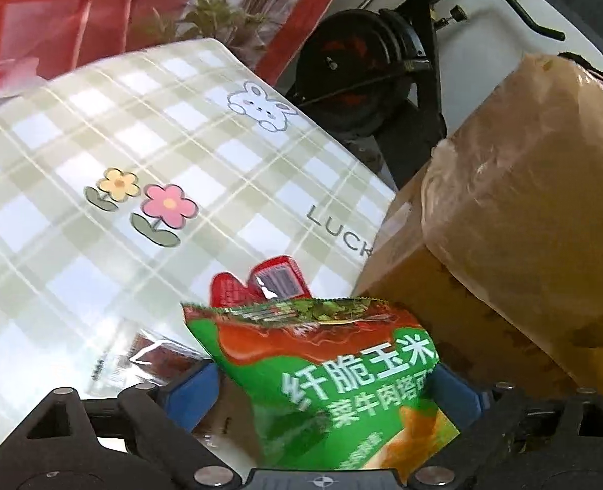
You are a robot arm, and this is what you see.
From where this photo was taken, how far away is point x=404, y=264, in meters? Approx. 0.23 meters.
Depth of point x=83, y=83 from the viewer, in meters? Approx. 0.28 meters.
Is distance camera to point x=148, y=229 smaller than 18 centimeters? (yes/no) No.
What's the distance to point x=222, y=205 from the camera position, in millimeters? Approx. 279 millimeters.
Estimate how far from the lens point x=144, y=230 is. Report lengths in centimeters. Approx. 23 centimeters.
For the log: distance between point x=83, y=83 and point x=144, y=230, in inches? Approx. 7 inches.
